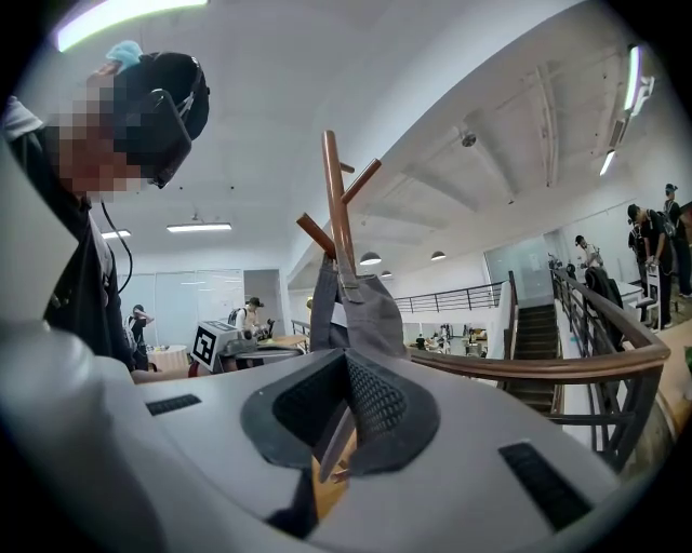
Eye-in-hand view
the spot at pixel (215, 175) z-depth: 2.14m
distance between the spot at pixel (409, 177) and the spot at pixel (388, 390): 3.58m
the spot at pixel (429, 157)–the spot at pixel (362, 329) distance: 3.32m
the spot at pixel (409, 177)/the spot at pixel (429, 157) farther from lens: the spot at pixel (409, 177)
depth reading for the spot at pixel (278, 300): 3.75m
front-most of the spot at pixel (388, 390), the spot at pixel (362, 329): the spot at pixel (388, 390)
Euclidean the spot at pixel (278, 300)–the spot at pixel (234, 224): 2.15m
